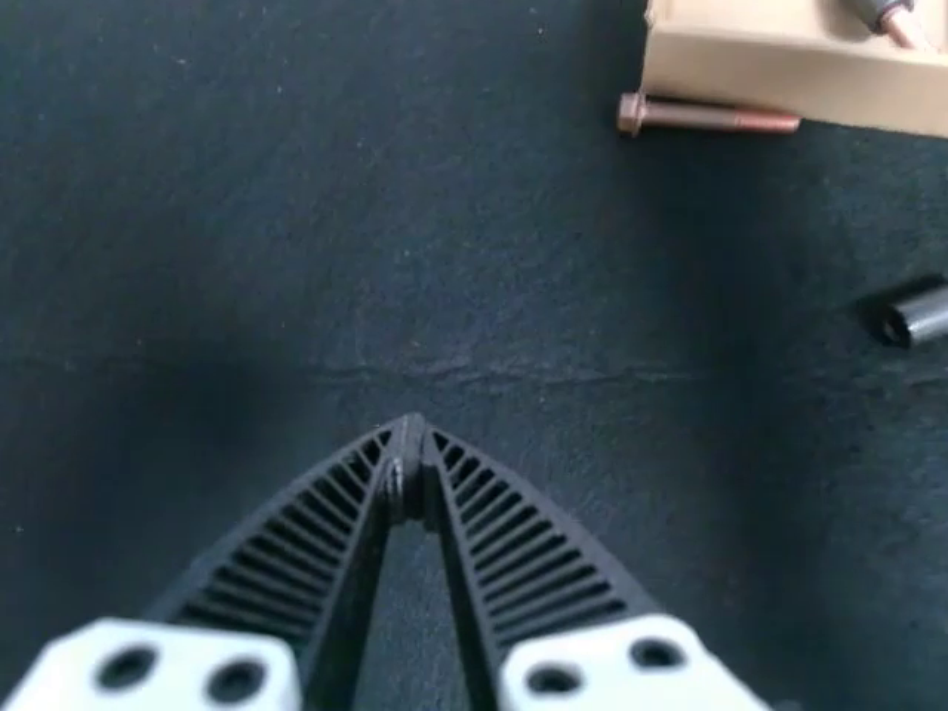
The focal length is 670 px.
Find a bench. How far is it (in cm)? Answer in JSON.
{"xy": [298, 222], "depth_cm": 28.6}
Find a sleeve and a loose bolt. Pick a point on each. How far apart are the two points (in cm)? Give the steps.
Sleeve: pixel (910, 314), depth ≈ 25.1 cm
Loose bolt: pixel (708, 114), depth ≈ 28.3 cm
Gap in the image plane ≈ 10.6 cm
Depth gap = 28.3 − 25.1 = 3.2 cm
Straight-line distance = √(gap in the image plane² + depth gap²) = √(10.6² + 3.2²) = 11.1 cm
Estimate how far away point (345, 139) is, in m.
0.298
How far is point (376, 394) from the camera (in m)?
0.262
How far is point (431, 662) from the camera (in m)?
0.228
